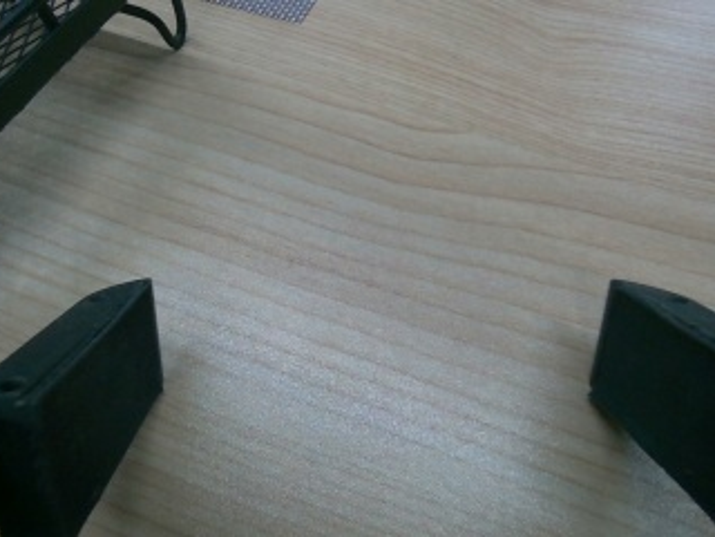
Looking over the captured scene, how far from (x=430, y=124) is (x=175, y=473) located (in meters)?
0.103

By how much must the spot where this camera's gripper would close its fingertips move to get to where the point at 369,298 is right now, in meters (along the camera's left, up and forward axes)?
(0.000, 0.000, -0.005)

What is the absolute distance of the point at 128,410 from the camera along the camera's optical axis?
72 mm

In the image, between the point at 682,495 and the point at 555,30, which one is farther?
the point at 555,30

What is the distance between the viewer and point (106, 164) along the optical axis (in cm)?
12.2

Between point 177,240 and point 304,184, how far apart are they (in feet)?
0.111

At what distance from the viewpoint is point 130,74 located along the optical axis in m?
0.137

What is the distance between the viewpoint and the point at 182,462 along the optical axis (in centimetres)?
9.1

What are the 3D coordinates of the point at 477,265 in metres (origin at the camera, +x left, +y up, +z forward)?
(-0.027, 0.001, 0.113)

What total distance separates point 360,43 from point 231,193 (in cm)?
6.4

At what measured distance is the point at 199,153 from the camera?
0.125 metres

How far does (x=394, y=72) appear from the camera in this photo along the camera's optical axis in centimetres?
14.0

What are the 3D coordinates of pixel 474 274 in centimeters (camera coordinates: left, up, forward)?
(-2.6, -0.1, 11.2)

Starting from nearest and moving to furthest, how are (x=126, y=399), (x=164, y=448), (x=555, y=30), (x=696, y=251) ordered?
(x=126, y=399), (x=164, y=448), (x=696, y=251), (x=555, y=30)

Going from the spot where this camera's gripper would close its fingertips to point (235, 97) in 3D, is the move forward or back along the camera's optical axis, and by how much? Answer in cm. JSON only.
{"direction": "forward", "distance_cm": 2.2}

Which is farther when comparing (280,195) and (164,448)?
(280,195)

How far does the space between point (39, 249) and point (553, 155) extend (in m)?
0.130

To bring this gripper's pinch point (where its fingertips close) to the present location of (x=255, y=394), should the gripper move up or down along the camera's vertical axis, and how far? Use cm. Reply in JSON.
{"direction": "down", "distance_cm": 1.9}

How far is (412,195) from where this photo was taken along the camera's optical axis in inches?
4.76

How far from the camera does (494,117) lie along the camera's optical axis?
133 millimetres

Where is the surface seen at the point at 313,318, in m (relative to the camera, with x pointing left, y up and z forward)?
(0.010, -0.011, 0.106)

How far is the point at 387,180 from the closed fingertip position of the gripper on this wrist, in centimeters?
3.1

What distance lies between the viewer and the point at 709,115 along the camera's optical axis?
0.137 m

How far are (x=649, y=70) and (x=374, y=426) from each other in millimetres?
129

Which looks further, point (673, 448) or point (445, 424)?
point (445, 424)

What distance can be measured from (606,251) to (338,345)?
66 millimetres

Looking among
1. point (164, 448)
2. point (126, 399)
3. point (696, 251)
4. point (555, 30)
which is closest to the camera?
point (126, 399)
